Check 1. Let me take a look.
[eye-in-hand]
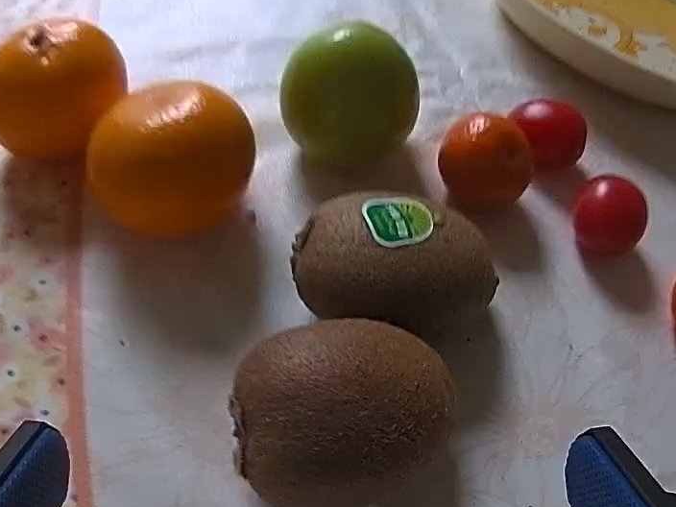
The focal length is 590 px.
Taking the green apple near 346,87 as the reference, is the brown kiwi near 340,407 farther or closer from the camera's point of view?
closer
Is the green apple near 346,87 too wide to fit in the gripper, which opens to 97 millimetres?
no
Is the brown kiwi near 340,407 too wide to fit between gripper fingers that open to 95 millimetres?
no
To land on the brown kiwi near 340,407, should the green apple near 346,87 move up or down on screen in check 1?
down
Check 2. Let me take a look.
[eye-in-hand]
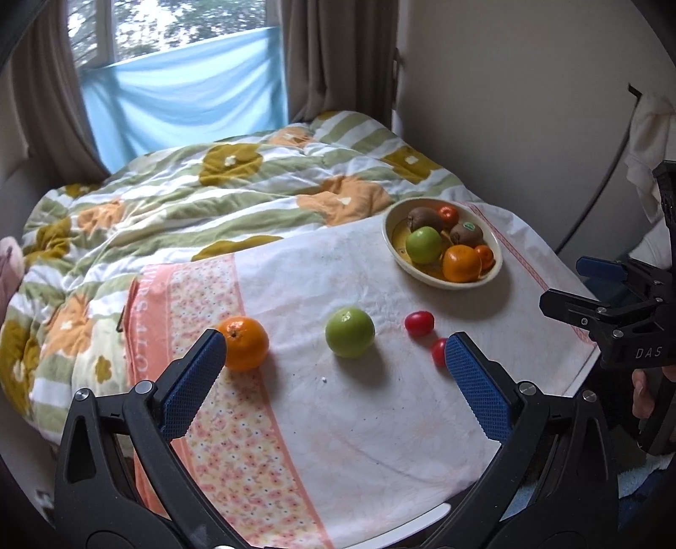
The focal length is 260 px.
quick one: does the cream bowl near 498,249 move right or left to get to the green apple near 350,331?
left
